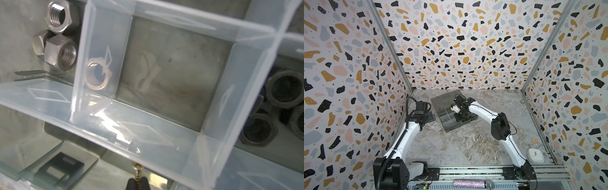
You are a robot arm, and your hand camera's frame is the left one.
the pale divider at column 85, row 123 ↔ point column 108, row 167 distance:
8.5 centimeters
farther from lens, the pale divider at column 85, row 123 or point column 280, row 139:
Point column 280, row 139
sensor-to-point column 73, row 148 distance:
15.5 centimeters
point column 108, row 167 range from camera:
15.5 centimeters
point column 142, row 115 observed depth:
12.3 centimeters
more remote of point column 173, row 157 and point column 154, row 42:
Point column 154, row 42
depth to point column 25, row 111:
8.6 centimeters
